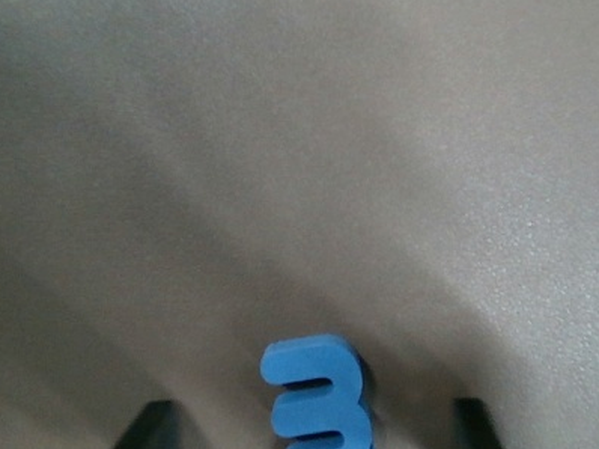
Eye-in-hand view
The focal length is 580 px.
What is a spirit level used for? A spirit level is used to check whether a surface is perfectly horizontal or vertical.
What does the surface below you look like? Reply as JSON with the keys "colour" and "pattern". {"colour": "greyish brown", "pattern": "plain"}
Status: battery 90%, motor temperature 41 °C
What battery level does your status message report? 90%
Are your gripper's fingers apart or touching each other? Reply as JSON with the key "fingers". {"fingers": "apart"}
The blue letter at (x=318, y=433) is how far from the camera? ~150mm.
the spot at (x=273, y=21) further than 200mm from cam No.
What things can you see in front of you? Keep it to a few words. A blue curvy character-shaped piece and two dark gripper tips
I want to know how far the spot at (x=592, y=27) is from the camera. ~133mm.
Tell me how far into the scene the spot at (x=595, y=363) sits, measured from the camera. ~143mm.
